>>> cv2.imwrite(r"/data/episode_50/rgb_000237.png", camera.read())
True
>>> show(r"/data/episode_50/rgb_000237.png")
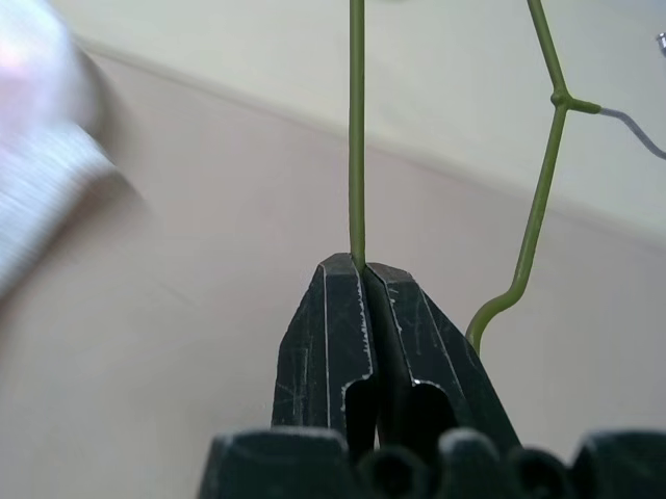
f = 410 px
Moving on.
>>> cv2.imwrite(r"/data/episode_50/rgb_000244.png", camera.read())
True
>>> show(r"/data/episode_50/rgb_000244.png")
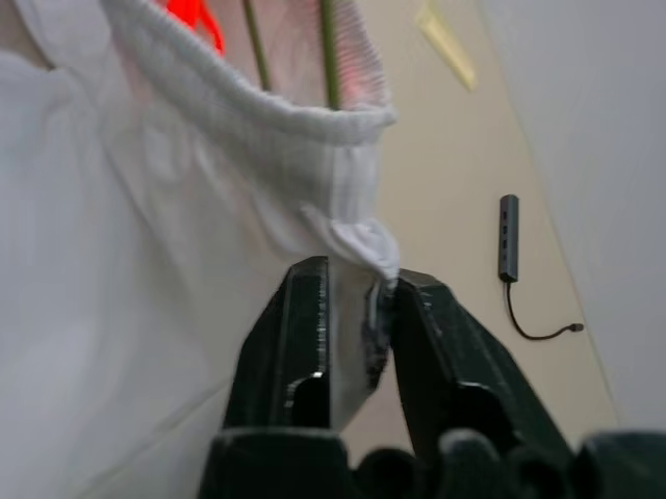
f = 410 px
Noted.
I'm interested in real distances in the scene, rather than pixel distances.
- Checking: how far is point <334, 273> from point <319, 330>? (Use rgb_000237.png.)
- 0.014m
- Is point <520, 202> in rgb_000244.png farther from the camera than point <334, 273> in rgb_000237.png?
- yes
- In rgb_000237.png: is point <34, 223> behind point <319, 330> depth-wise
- yes
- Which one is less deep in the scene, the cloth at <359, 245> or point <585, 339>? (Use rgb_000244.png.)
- the cloth at <359, 245>
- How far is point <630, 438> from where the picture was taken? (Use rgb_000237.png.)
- 0.049m
